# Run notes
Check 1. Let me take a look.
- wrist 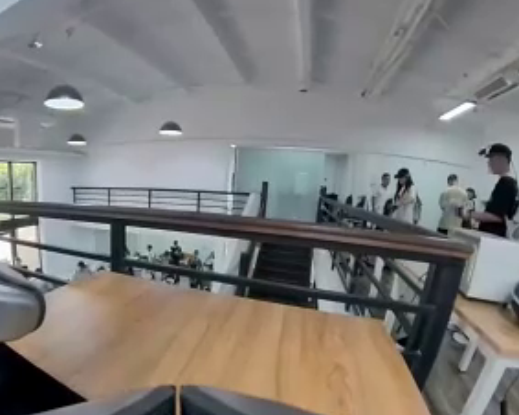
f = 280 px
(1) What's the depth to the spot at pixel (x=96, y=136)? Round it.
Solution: 6.4 m.
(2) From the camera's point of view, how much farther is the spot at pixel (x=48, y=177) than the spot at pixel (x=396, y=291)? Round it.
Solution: 4.1 m.
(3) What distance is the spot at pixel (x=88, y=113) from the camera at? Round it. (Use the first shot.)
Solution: 6.2 m.
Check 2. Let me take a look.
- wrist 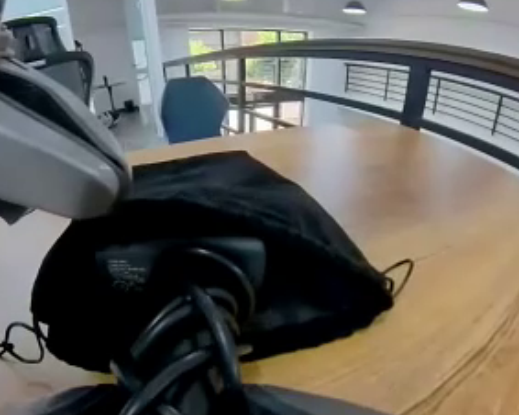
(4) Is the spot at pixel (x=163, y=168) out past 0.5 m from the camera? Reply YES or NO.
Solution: NO.
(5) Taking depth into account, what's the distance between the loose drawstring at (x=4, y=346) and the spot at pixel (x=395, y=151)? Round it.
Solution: 0.6 m.
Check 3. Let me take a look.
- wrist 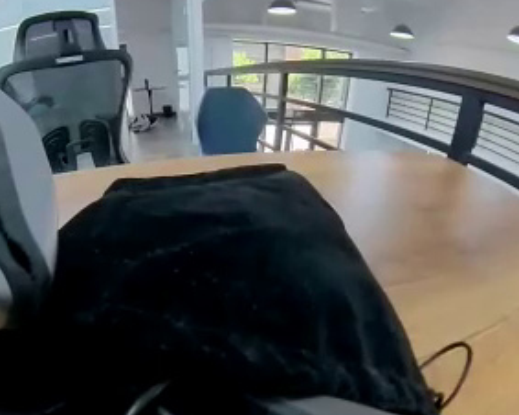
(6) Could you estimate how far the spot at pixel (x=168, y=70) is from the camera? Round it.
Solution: 4.6 m.
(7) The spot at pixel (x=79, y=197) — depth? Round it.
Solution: 0.3 m.
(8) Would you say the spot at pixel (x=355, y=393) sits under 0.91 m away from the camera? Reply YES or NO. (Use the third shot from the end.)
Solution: YES.
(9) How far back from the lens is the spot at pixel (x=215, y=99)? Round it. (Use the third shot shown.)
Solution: 1.6 m.
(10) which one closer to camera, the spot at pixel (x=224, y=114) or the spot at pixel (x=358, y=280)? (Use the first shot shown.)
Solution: The spot at pixel (x=358, y=280).
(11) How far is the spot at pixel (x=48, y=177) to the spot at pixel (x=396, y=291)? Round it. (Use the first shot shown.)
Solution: 7.6 m.
